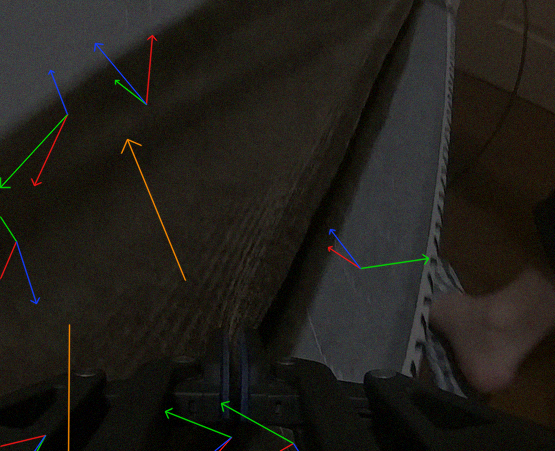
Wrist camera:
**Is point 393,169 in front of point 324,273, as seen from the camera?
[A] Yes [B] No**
B

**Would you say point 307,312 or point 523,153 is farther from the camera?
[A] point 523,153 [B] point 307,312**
A

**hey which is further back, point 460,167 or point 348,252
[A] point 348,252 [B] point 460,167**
B

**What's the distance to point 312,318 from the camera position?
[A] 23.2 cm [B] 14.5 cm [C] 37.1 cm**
A

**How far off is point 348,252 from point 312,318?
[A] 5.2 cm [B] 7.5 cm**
A

